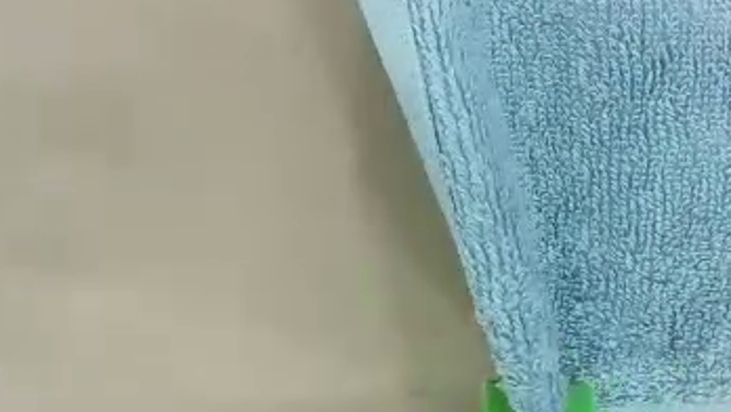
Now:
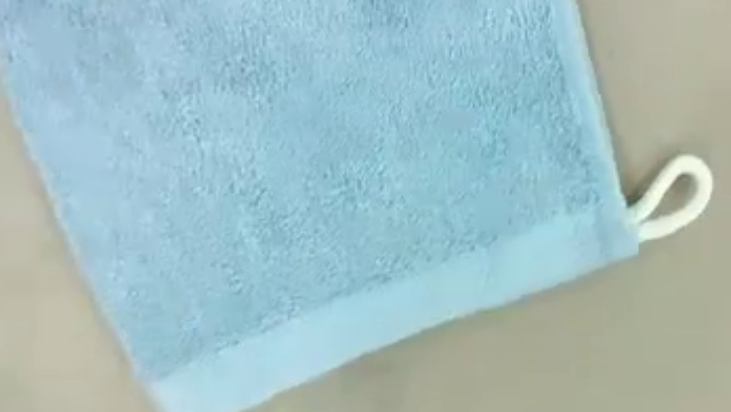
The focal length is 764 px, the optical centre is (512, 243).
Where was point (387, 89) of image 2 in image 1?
out of view
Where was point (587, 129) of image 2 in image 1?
out of view
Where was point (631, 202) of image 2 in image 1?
out of view
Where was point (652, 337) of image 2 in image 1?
out of view
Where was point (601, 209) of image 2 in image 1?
out of view
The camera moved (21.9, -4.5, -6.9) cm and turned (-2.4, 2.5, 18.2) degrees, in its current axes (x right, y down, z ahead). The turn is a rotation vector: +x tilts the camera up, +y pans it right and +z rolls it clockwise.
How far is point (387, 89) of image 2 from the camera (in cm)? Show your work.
Same point in image 1: out of view, so can't triangulate
Depth: about 22.2 cm
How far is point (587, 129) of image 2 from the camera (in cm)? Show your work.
Same point in image 1: out of view, so can't triangulate
Depth: about 23.8 cm
